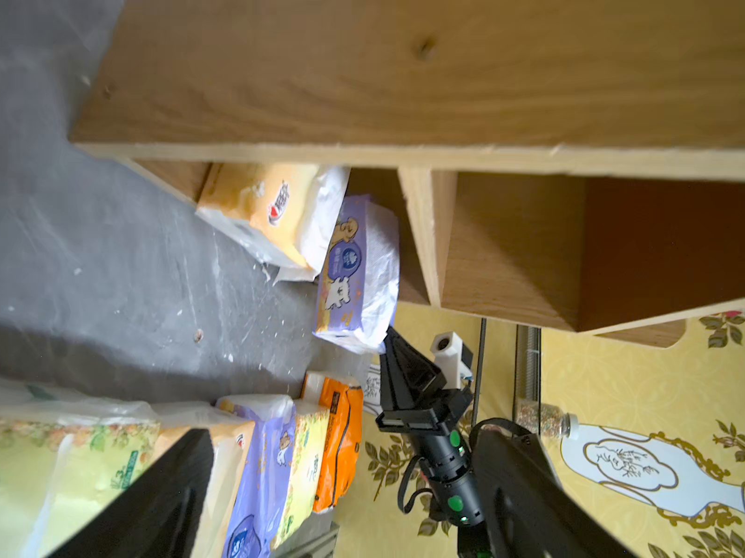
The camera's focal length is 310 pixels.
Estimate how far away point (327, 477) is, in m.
0.403
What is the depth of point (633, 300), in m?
0.238
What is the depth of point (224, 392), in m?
0.289
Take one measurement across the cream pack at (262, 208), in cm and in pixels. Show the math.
Real span ≈ 9.9 cm
Edges: (201, 190), (333, 229)
Span in pixels = √((333 − 201)² + (229 − 190)²) = 138 px
